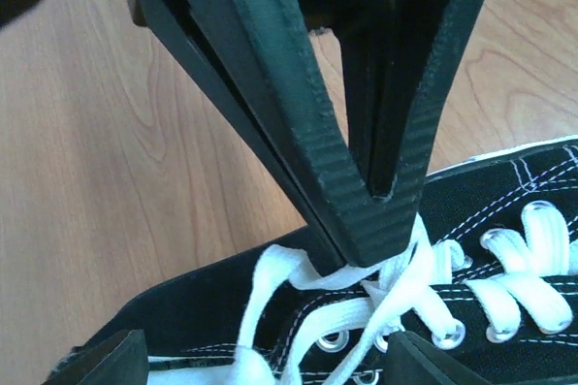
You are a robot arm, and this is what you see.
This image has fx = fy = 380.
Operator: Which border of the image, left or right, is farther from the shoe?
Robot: left
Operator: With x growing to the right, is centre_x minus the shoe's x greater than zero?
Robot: no
